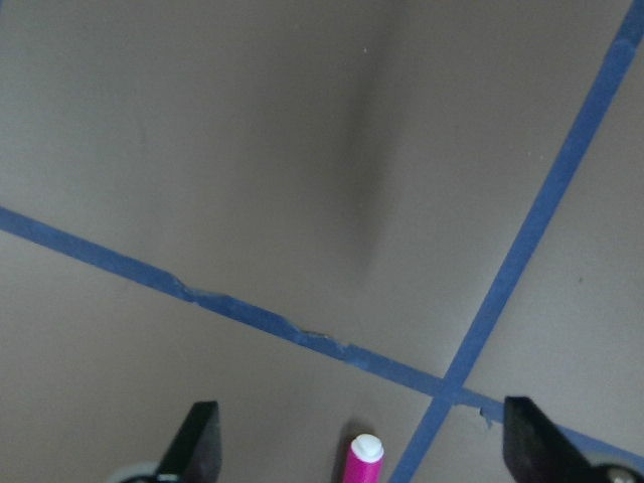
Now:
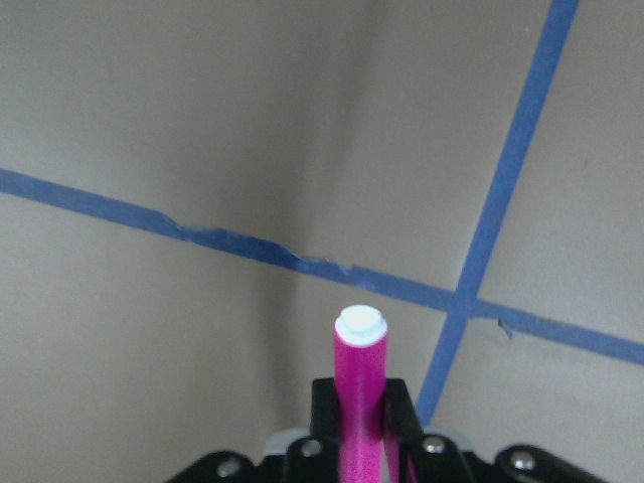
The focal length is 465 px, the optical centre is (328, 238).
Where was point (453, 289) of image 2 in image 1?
[441, 376]
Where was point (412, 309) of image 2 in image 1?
[400, 390]
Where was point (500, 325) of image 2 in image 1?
[481, 414]
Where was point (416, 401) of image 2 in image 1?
[391, 475]
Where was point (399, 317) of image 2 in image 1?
[387, 396]
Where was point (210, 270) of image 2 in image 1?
[212, 332]
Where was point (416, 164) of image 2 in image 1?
[422, 260]
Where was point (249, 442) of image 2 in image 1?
out of view
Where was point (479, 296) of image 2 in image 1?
[465, 386]
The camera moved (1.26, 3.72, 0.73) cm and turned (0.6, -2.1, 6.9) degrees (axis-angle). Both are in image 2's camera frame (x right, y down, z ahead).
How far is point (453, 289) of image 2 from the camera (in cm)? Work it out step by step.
Same point in image 1: (441, 376)
Lens distortion: small
Without the rotation = (441, 376) rotated by (-0.6, 2.1, -6.9) degrees = (476, 367)
Parallax in y = 367 - 289 = 78 px
Pixels from centre = 367 - 238 = 129 px
Depth = (focal length * move down - pixels from centre * move ahead) / parallax = (465 * 3.72 - 129 * 0.73) / 78 = (1729.8 - 94.17) / 78 = 1635.63 / 78 = 21.0 cm
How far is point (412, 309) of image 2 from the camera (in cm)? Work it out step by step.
Same point in image 1: (400, 390)
Lens distortion: small
Without the rotation = (400, 390) rotated by (-0.6, 2.1, -6.9) degrees = (436, 386)
Parallax in y = 386 - 309 = 77 px
Pixels from centre = 386 - 238 = 148 px
Depth = (focal length * move down - pixels from centre * move ahead) / parallax = (465 * 3.72 - 148 * 0.73) / 77 = (1729.8 - 108.04) / 77 = 1621.76 / 77 = 21.1 cm
